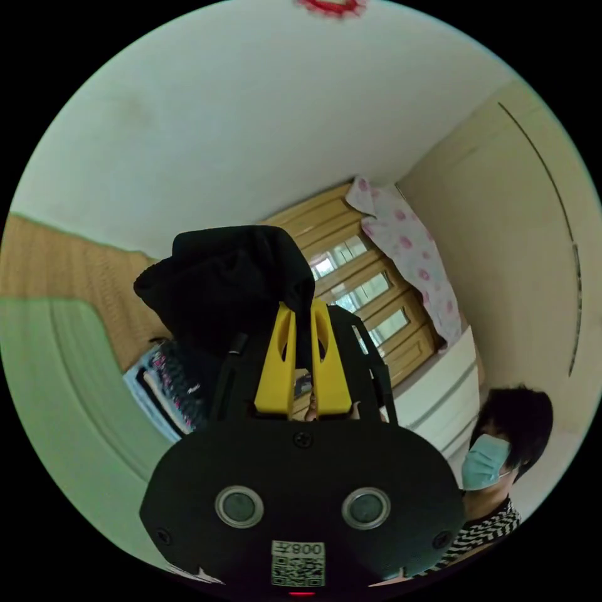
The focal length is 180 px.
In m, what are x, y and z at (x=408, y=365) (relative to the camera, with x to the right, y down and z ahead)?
(1.117, 0.621, 1.652)

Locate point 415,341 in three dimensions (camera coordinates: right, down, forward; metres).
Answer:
(1.182, 0.356, 1.653)

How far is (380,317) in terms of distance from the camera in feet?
5.458

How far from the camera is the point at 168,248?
109.7cm

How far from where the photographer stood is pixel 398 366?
5.394 ft

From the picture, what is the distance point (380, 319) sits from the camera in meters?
1.663

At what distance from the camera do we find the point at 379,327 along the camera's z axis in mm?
1661

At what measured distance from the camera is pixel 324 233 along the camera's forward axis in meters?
1.683

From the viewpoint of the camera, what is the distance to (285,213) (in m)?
1.647

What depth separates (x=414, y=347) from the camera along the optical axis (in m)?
1.654

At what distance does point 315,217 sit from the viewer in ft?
5.528
